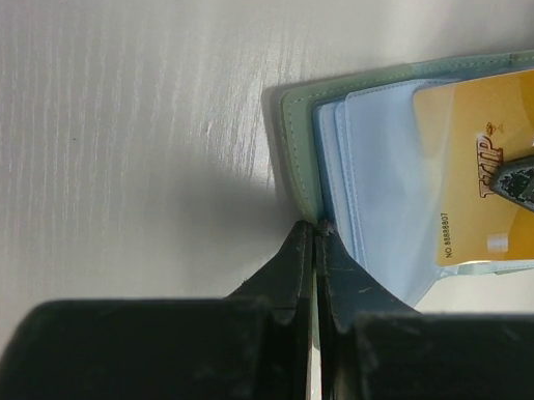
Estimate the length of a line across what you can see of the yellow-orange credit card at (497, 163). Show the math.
Real size ≈ 7.7 cm
Edge pixels: (491, 77), (504, 259)
Size in pixels = √((504 − 491)² + (259 − 77)²) = 182 px
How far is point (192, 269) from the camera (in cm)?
13.5
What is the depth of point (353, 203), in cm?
14.7
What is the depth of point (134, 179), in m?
0.119
